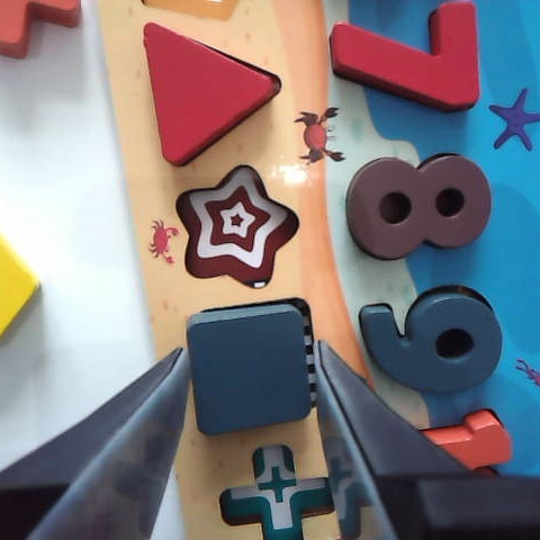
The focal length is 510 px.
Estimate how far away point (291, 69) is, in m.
0.139
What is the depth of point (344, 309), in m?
0.148
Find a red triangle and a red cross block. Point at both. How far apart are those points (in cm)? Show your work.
Red triangle: at (205, 90), depth ~ 13.3 cm
Red cross block: at (2, 19), depth ~ 12.7 cm
Gap in the image plane ~ 5.1 cm
Depth gap = 13.3 - 12.7 = 0.6 cm
Straight-line distance = sqrt(gap in the image plane**2 + depth gap**2) = sqrt(5.1**2 + 0.6**2) = 5.1 cm
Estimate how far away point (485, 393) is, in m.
0.152
